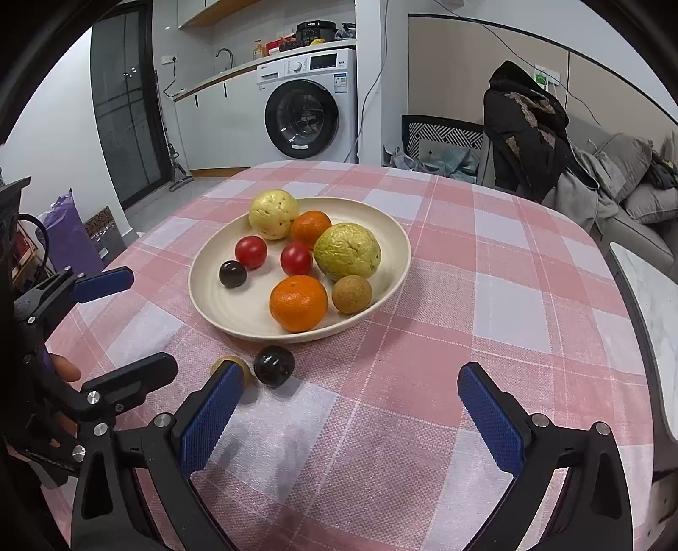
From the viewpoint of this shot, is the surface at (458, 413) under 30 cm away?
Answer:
yes
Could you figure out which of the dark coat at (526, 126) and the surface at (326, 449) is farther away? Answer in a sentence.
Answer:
Of the pair the dark coat at (526, 126) and the surface at (326, 449), the one farther out is the dark coat at (526, 126).
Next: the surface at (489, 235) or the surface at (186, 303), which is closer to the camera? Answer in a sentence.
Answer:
Between the surface at (489, 235) and the surface at (186, 303), the one closer to the camera is the surface at (186, 303).
